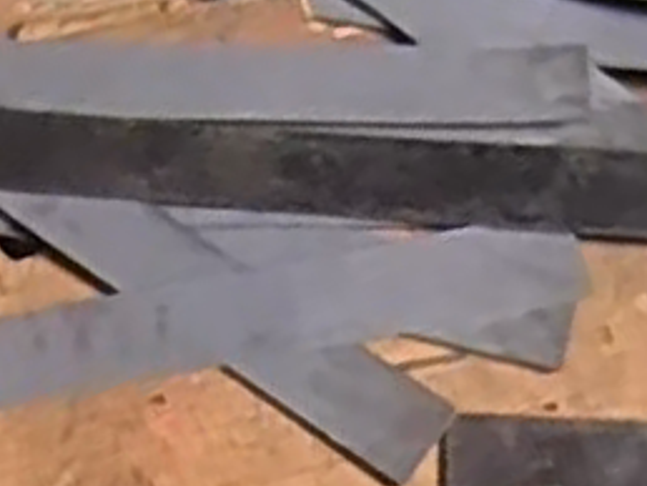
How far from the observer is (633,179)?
0.859m

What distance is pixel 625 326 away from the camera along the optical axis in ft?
2.728

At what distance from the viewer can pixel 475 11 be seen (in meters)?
0.909

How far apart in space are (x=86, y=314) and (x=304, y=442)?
137 mm

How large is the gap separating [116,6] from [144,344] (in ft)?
0.698

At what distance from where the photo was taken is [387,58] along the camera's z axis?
90.2 centimetres

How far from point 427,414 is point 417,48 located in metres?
0.211

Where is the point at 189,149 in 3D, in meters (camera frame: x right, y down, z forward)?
(-0.074, -0.052, 0.885)

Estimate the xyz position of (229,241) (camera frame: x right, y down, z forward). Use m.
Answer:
(-0.050, -0.001, 0.865)

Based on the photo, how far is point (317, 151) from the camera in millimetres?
880

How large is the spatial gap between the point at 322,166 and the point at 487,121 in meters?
0.094

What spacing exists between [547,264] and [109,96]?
26.0cm

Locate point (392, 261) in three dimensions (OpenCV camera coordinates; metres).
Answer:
(0.036, 0.010, 0.849)

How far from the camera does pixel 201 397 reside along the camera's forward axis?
83.7 cm

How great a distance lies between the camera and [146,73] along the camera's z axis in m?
0.905

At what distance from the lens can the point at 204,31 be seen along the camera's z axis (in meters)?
0.920

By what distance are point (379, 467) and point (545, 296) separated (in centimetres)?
12.4

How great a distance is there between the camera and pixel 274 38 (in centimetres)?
91.3
